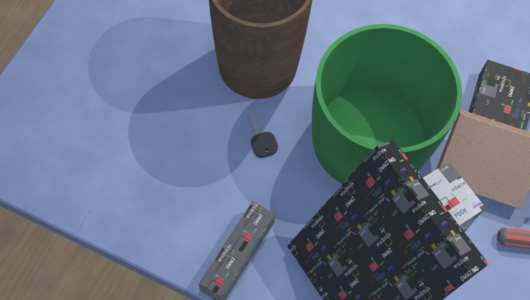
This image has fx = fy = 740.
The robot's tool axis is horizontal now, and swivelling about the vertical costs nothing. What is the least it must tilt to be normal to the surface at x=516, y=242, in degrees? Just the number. 38
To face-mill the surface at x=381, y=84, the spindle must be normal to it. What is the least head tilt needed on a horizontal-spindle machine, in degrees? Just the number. 6
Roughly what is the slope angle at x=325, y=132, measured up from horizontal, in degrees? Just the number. 89
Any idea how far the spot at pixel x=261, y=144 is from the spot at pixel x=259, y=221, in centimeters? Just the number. 10
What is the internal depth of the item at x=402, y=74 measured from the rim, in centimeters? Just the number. 11
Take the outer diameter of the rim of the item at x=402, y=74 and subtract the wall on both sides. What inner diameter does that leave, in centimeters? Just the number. 13
